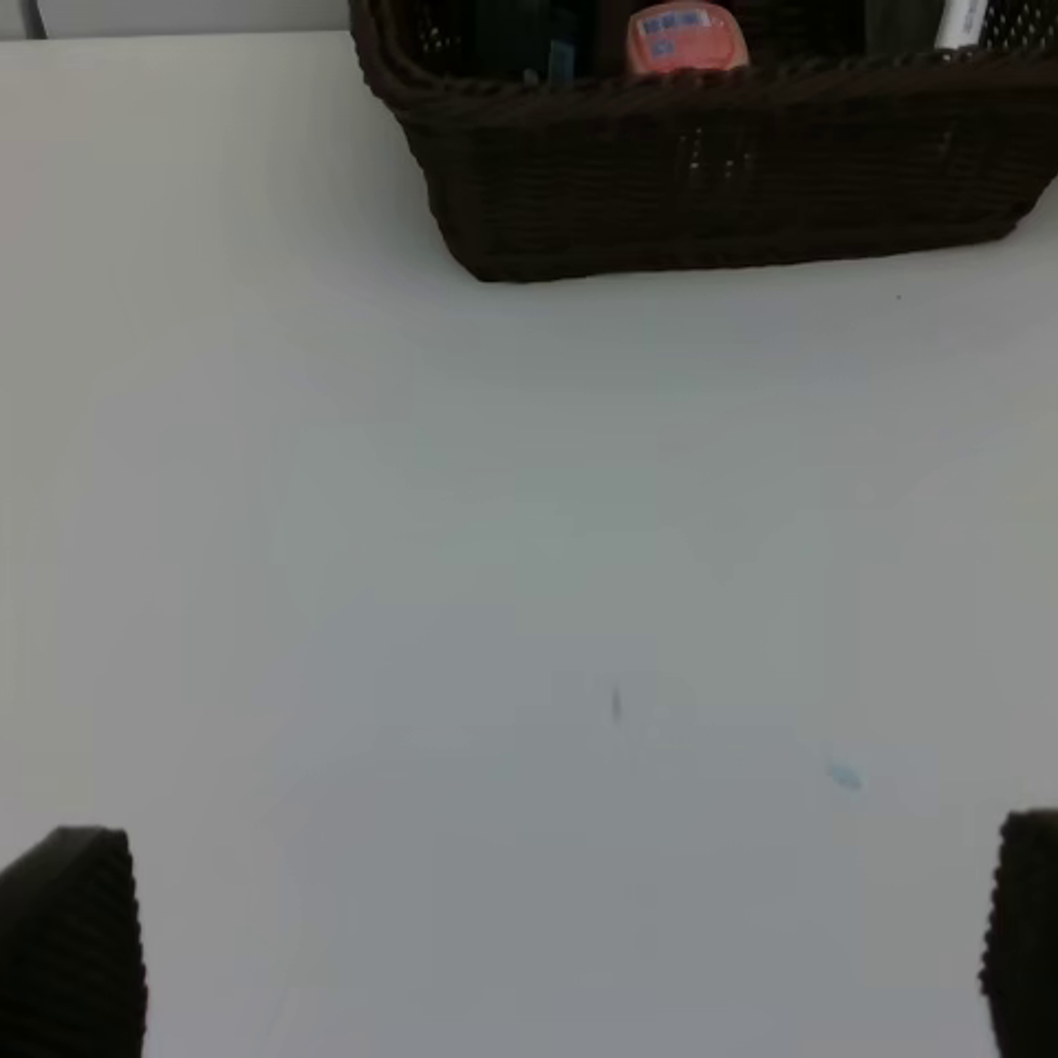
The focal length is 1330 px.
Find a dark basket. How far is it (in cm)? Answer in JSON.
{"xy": [735, 175], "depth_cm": 35.1}
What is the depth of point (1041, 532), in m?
0.334
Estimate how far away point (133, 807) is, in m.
0.282
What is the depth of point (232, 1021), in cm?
25.6
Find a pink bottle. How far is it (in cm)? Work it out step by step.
Position in the image: (688, 40)
Edge pixels: (627, 40), (742, 33)
Span in the image = sqrt((742 - 627)^2 + (40 - 33)^2) = 115 px
Real span ≈ 3.3 cm
Depth = focal length * real span / span in the image = 1330 * 3.3 / 115 = 38.2 cm
